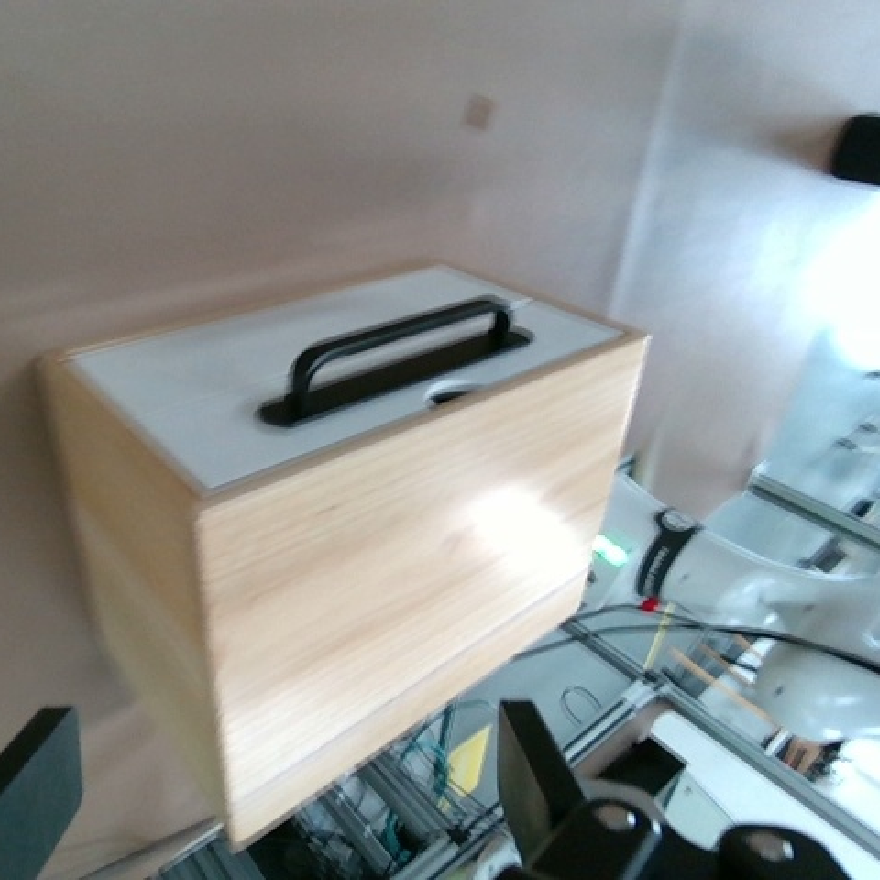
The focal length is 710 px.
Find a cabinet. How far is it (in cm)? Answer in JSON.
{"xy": [406, 550], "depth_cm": 41.0}
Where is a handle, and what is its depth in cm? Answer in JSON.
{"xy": [396, 352], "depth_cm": 43.4}
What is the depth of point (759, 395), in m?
1.295
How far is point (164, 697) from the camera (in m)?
0.445
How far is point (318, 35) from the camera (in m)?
0.459
